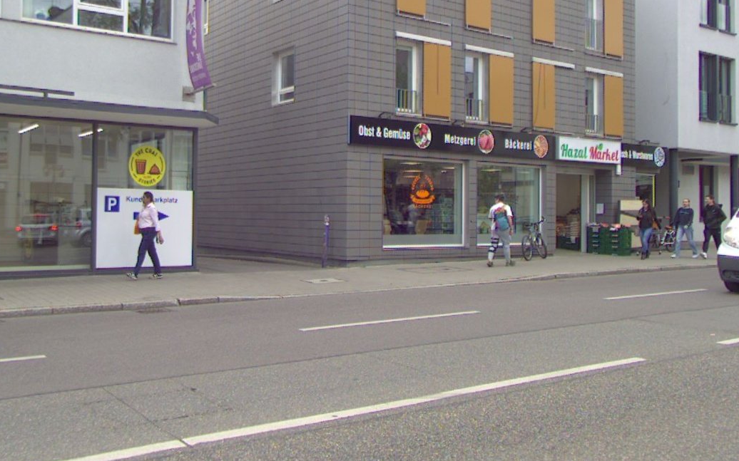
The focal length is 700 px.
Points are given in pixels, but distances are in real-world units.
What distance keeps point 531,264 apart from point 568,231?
7.57m

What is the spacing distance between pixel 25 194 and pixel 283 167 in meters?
6.60

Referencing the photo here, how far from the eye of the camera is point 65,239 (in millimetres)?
13247

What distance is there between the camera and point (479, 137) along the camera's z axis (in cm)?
1952

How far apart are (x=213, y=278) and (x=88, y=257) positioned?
2700mm

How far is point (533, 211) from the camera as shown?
21.5m

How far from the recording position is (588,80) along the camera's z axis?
23.1m

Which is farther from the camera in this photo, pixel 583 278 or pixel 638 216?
pixel 638 216

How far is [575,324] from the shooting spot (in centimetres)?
864

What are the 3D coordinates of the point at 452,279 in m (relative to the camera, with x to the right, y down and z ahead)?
(1.56, 0.91, 14.24)

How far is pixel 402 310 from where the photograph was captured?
9682 millimetres

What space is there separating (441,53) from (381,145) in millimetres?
3132

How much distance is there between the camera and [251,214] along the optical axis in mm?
19871

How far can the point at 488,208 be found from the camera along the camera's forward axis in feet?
58.4

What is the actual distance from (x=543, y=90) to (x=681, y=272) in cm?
693

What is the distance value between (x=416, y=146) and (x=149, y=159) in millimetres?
7121

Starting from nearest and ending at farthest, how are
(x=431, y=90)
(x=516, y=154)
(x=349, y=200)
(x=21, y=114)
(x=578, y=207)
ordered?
(x=21, y=114), (x=349, y=200), (x=431, y=90), (x=516, y=154), (x=578, y=207)

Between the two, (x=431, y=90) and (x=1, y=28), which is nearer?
(x=1, y=28)

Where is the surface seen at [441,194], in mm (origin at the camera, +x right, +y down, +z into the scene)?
(1912, -989, 20085)

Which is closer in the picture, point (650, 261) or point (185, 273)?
point (185, 273)

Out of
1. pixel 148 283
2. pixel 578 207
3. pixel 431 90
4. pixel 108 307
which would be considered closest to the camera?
pixel 108 307

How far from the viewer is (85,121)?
14387 mm

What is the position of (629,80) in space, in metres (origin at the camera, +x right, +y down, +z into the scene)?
(9.18, -5.22, 26.94)
